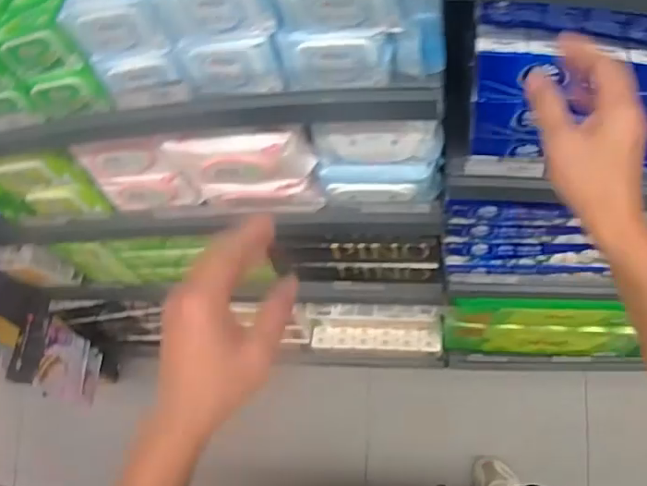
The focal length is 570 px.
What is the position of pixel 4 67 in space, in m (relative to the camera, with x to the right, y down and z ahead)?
(-0.392, -0.218, 0.592)

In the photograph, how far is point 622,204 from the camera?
33.9cm

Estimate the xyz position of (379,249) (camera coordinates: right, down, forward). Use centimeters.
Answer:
(9.9, 1.2, 102.0)

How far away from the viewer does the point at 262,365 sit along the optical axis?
13.70 inches

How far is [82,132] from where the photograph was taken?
0.724 metres

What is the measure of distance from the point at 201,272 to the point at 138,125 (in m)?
0.435

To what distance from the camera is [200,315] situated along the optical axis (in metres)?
0.339

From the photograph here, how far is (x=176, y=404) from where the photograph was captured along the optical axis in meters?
0.328

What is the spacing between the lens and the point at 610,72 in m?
0.343

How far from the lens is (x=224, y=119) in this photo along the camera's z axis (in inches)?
26.90

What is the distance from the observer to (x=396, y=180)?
74.9cm

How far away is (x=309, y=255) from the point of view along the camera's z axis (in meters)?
1.045

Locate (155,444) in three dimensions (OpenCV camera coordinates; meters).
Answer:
(-0.107, 0.119, 0.325)
